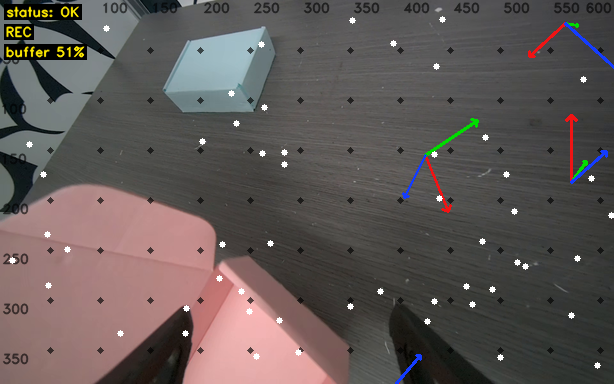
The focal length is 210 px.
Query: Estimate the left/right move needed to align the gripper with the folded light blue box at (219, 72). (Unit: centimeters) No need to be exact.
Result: 10 centimeters left
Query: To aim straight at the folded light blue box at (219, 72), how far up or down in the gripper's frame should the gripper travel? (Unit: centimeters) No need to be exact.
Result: 9 centimeters up
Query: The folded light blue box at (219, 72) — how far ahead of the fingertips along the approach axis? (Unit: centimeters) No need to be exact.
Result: 28 centimeters
